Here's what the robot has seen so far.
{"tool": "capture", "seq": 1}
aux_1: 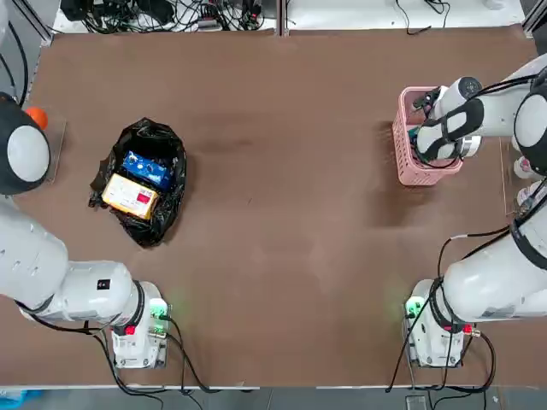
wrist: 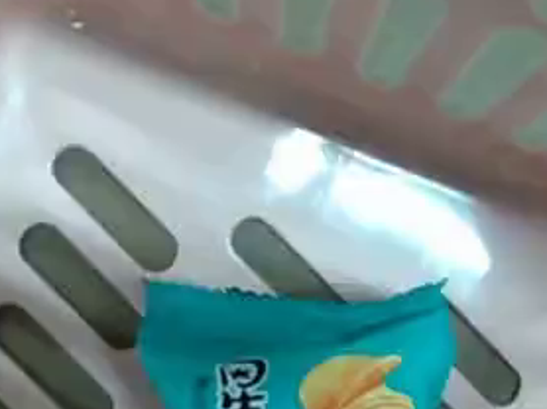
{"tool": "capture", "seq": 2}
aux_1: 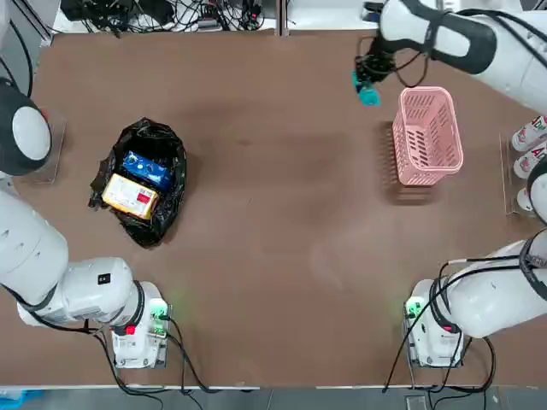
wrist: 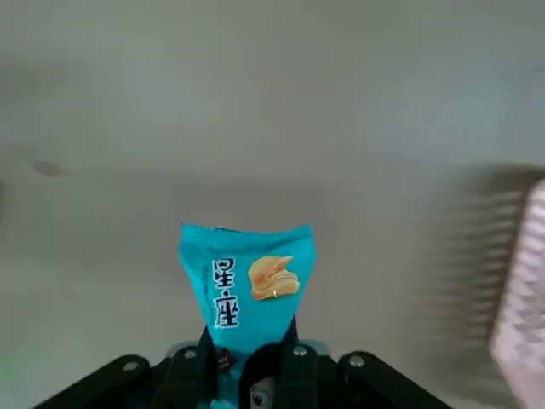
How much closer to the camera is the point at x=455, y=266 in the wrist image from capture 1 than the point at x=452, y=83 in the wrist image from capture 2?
7.7 inches.
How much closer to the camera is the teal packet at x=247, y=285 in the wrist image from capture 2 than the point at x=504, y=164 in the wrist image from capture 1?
1.4 inches.
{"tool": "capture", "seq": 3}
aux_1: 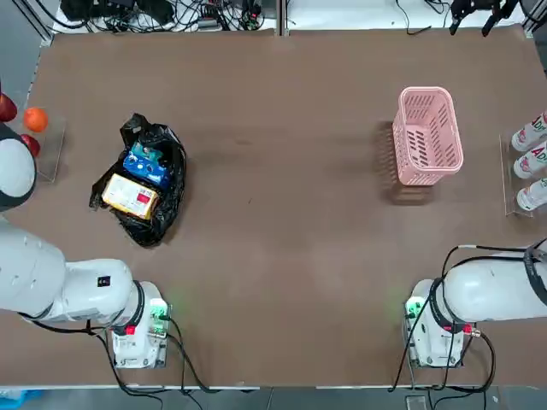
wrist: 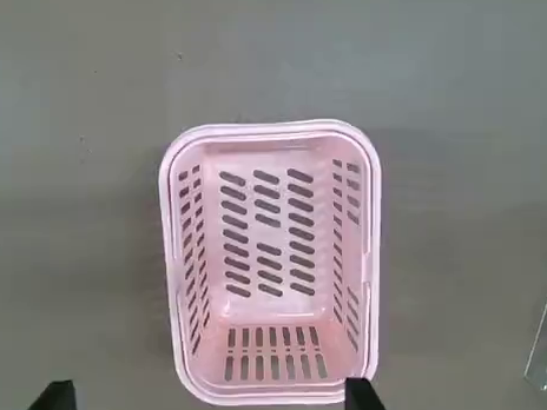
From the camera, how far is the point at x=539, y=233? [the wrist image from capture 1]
Roughly 6.5 inches.
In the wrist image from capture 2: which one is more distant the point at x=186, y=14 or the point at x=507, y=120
The point at x=186, y=14.
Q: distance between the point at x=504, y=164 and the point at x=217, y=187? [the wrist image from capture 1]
Roughly 2.4 inches.
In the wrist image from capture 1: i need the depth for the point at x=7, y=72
Roughly 6.5 inches.
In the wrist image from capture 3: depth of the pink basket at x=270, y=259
Roughly 22.8 inches.
